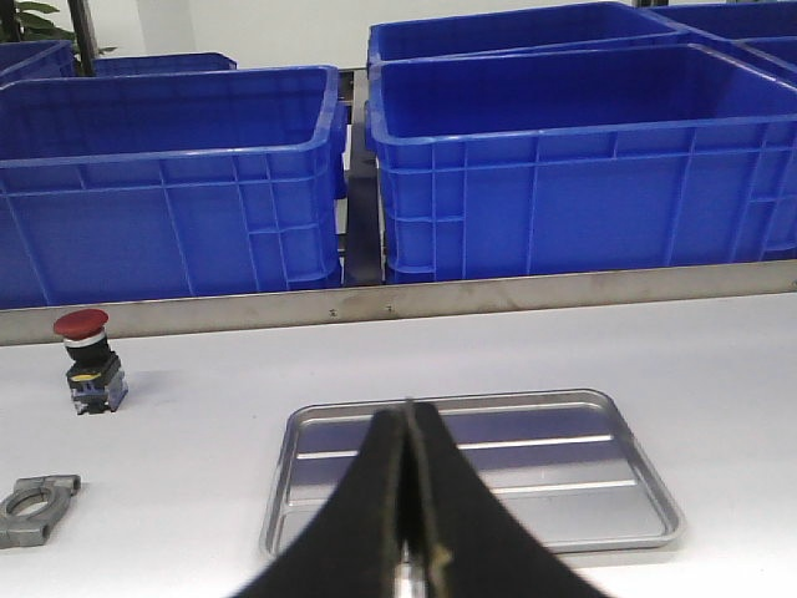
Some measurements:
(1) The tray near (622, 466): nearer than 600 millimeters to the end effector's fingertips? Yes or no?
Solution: Yes
